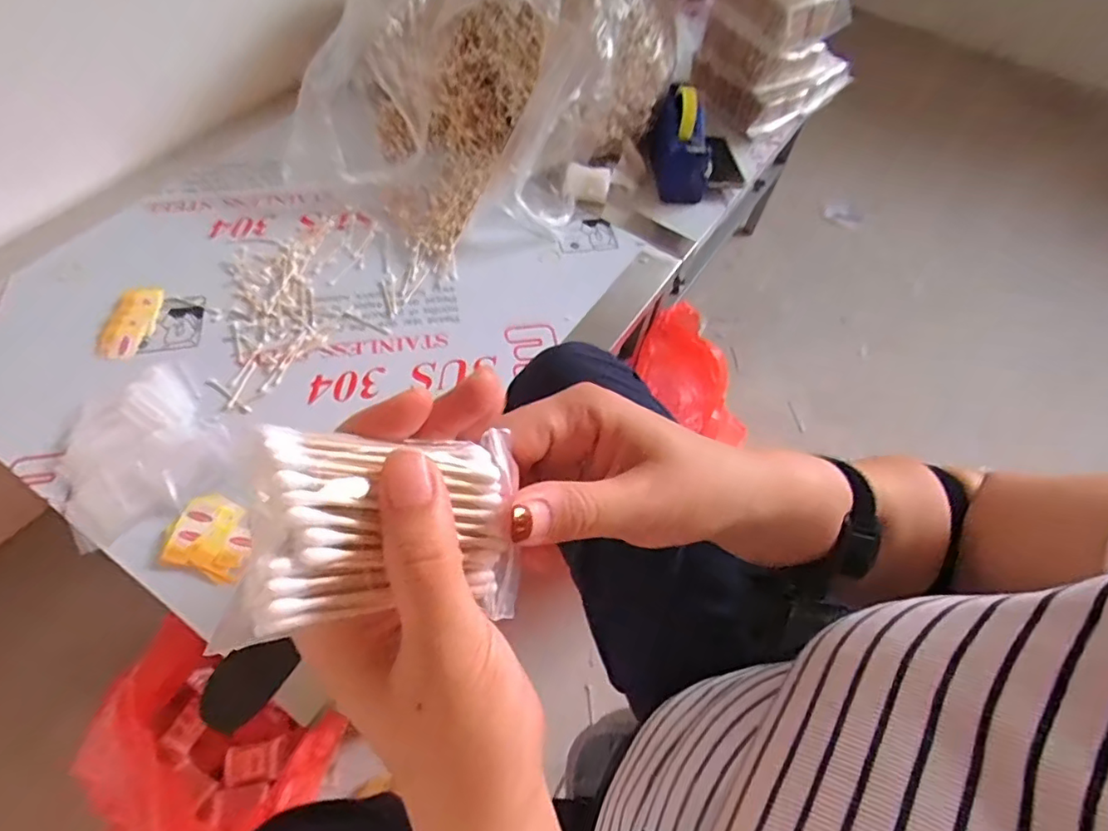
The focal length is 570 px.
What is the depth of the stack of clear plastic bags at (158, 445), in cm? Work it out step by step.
Endpoints: (70, 526), (221, 422)
Actual size: about 21.2 cm
Size in pixels = sqrt((221 - 70)^2 + (526 - 422)^2) = 183 px
Depth = focal length * actual size / size in pixels = 570 * 21.2 / 183 = 66.0 cm
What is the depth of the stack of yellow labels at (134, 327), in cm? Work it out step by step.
Endpoints: (152, 287), (111, 359)
Actual size: about 10.9 cm
Size in pixels = sqrt((152 - 111)^2 + (359 - 287)^2) = 83 px
Depth = focal length * actual size / size in pixels = 570 * 10.9 / 83 = 74.9 cm
